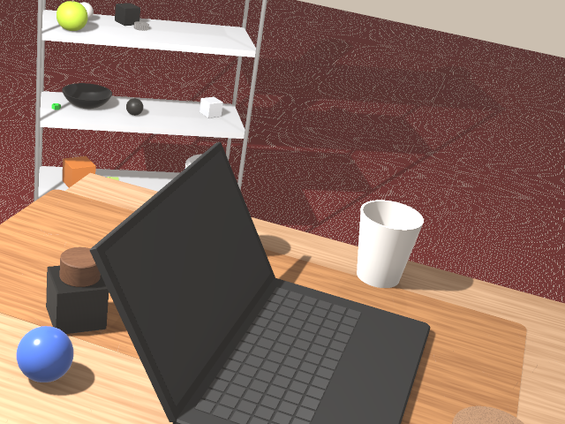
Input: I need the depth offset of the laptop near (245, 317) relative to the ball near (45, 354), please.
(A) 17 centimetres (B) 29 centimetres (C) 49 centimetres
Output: A
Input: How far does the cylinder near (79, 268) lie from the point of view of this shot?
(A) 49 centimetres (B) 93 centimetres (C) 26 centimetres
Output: B
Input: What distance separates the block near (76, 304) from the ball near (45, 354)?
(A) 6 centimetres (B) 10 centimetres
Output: B
